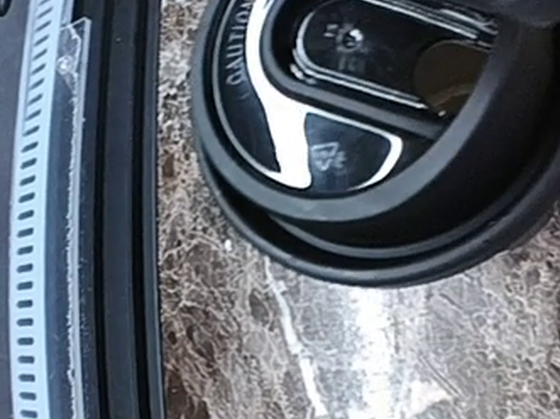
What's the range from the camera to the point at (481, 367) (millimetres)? About 192 mm.
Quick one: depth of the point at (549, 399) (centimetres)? About 17.7 cm.
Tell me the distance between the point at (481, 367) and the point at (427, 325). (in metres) About 0.026 m.
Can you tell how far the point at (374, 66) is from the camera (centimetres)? About 10.0 cm.
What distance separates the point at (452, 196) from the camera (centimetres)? About 8.9 cm.
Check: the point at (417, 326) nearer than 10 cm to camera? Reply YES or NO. NO.
